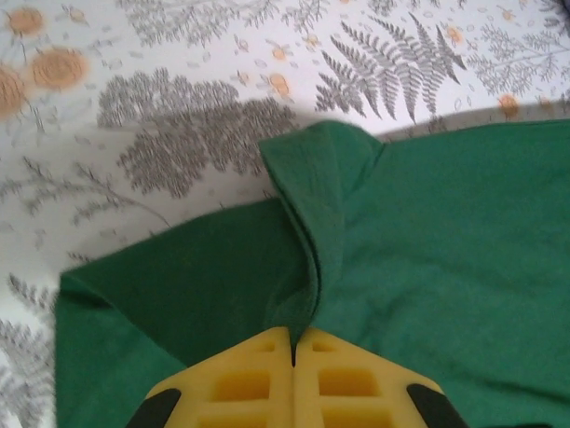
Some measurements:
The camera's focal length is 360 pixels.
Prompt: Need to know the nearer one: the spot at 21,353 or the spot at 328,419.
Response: spot at 328,419

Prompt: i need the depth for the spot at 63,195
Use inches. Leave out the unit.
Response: 8

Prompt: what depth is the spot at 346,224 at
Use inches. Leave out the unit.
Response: 9

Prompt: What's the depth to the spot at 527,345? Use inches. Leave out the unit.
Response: 10

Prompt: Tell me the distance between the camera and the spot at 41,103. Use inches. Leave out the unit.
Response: 8

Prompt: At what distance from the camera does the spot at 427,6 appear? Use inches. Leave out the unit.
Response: 13

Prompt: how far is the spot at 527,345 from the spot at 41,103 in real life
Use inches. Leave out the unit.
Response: 14

